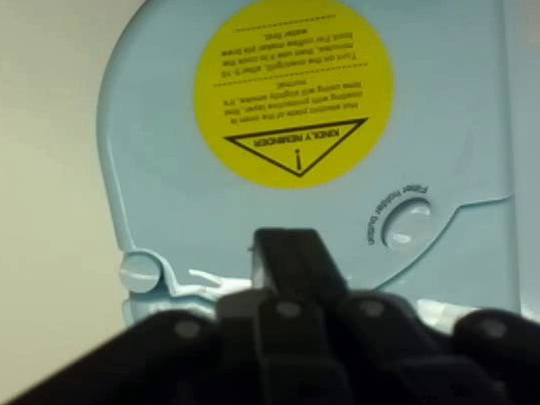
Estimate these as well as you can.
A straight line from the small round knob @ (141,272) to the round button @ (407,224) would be 0.09 m long.
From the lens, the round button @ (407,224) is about 0.26 m away.
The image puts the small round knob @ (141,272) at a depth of 0.26 m.
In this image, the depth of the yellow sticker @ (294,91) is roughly 0.24 m.
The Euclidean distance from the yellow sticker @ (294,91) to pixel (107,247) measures 0.27 m.
